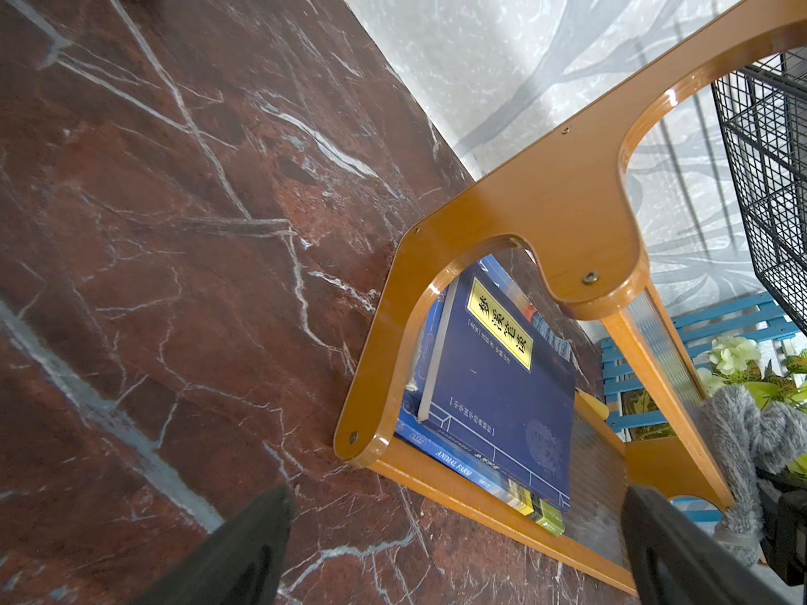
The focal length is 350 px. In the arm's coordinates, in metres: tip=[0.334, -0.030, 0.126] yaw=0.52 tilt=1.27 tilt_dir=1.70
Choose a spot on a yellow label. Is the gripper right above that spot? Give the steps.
Yellow label: at (498, 322)
Spot straight below the gripper: (255, 530)
Gap right in the image ≈ 0.127 m
Gap up in the image ≈ 0.143 m
Image right, in the arm's axes = (cos(yaw), sin(yaw)) = (cos(0.52), sin(0.52)) = (0.868, 0.497)
Image up, in the arm's axes = (-sin(yaw), cos(yaw)) = (-0.497, 0.868)
Move = gap right × image right + gap up × image up = 0.127 × (0.868, 0.497) + 0.143 × (-0.497, 0.868) = (0.039, 0.187) m
Goal = tip + move = (0.334, -0.030) + (0.039, 0.187) = (0.373, 0.157) m
Length of the move = √(0.039² + 0.187²) = 0.191 m
Lined up (within 0.02 m)? 0.191 ≥ 0.02, so no
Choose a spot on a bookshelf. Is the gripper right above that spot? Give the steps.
Bookshelf: at (568, 216)
Spot straight below the gripper: (255, 530)
Gap right in the image ≈ 0.042 m
Gap up in the image ≈ 0.119 m
Image right, in the arm's axes = (cos(yaw), sin(yaw)) = (cos(0.52), sin(0.52)) = (0.868, 0.497)
Image up, in the arm's axes = (-sin(yaw), cos(yaw)) = (-0.497, 0.868)
Move = gap right × image right + gap up × image up = 0.042 × (0.868, 0.497) + 0.119 × (-0.497, 0.868) = (-0.023, 0.124) m
Goal = tip + move = (0.334, -0.030) + (-0.023, 0.124) = (0.311, 0.094) m
Length of the move = √((-0.023)² + 0.124²) = 0.126 m
Lined up (within 0.02 m)? 0.126 ≥ 0.02, so no
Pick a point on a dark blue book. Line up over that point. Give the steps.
Dark blue book: at (498, 397)
Spot straight below the gripper: (255, 530)
Gap right in the image ≈ 0.129 m
Gap up in the image ≈ 0.085 m
Image right, in the arm's axes = (cos(yaw), sin(yaw)) = (cos(0.52), sin(0.52)) = (0.868, 0.497)
Image up, in the arm's axes = (-sin(yaw), cos(yaw)) = (-0.497, 0.868)
Move = gap right × image right + gap up × image up = 0.129 × (0.868, 0.497) + 0.085 × (-0.497, 0.868) = (0.070, 0.138) m
Goal = tip + move = (0.334, -0.030) + (0.070, 0.138) = (0.404, 0.108) m
Length of the move = √(0.070² + 0.138²) = 0.155 m
Lined up already (within 0.02 m)? 0.155 ≥ 0.02, so no
